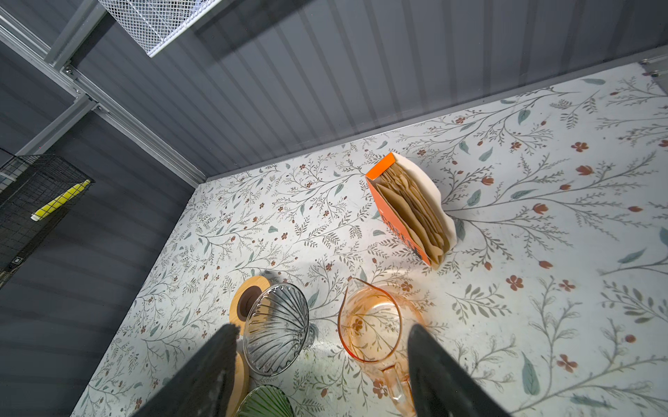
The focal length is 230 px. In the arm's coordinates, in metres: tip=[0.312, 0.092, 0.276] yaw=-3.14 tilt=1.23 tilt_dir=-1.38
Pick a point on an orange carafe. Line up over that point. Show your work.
Orange carafe: pixel (372, 321)
Going straight down, the gripper lands at: (425, 390)
Offset right in the picture ~ -0.052 m
Offset up in the picture ~ 0.078 m
Picture right, in the arm's axes = (cos(yaw), sin(yaw)) = (cos(-3.14), sin(-3.14)) = (-1.000, -0.002)
Picture up, in the arm's axes = (-sin(yaw), cos(yaw)) = (0.002, -1.000)
Move = offset right * picture right + offset up * picture up = -0.052 * (-1.000, -0.002) + 0.078 * (0.002, -1.000) = (0.052, -0.078) m
Goal = tip + move = (0.312, 0.092) + (0.052, -0.078) = (0.364, 0.014) m
Distance to move = sqrt(0.052**2 + (-0.078)**2) = 0.094 m
Already lined up (within 0.02 m)? 0.094 >= 0.02, so no
